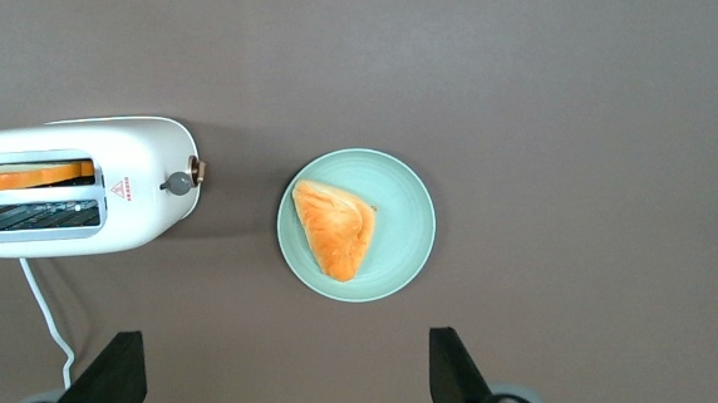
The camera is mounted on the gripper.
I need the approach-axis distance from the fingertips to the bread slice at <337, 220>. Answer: 16.5 inches forward.
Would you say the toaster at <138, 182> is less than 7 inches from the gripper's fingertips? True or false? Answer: false
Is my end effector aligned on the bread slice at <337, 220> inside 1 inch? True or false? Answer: false
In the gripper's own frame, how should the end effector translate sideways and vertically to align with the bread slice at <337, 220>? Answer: 1.0 inches right; 2.9 inches down.
